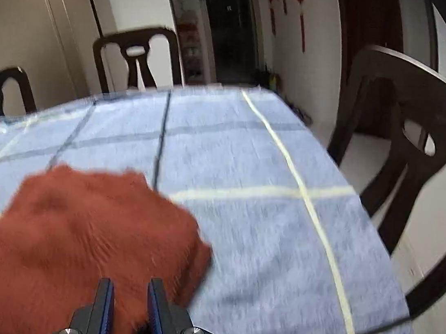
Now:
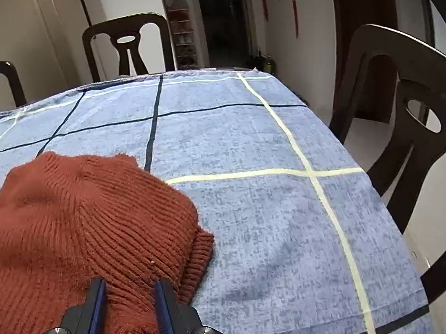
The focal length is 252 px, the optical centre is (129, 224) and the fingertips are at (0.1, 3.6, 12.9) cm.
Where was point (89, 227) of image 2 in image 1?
[100, 235]
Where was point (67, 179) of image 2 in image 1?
[79, 189]
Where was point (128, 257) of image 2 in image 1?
[135, 263]
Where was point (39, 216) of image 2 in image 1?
[52, 222]
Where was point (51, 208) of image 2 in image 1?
[64, 215]
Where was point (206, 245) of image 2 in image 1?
[205, 255]
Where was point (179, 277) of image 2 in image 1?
[180, 282]
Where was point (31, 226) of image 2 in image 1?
[45, 231]
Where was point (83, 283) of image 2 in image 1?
[94, 285]
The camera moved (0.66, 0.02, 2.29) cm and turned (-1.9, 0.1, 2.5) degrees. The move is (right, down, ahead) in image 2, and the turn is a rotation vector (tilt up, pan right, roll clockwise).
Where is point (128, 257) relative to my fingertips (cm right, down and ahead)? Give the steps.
Match in image 1: (135, 263)
Lens distortion: small
Without the rotation = (135, 263) rotated by (1.9, -0.1, -2.5) degrees = (136, 254)
Shift in x = 136 - 128 = 8 px, too small to triangulate
Depth by eye ≈ 13.9 cm
Right of the camera = (x - centre x) × depth / focal length = (128 - 129) × 13.9 / 252 = -0.1 cm
Down from the camera = (y - centre y) × depth / focal length = (257 - 224) × 13.9 / 252 = 1.8 cm
Offset = (right, down, depth) - fingertips = (-0.1, 1.8, 13.9) - (0.1, 3.6, 12.9) = (-0.2, -1.8, 1.0) cm
Is that point where the fingertips would close? maybe
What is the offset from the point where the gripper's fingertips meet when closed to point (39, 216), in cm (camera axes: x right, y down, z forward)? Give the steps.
Match in image 1: (52, 222)
Lens distortion: too large to triangulate
Depth by eye ≈ 17.6 cm
Right of the camera ≈ -6.5 cm
Down from the camera ≈ -0.6 cm
Offset = (right, down, depth) - fingertips = (-6.5, -0.6, 17.6) - (0.1, 3.6, 12.9) = (-6.6, -4.2, 4.7) cm
Is that point where the fingertips would close? no
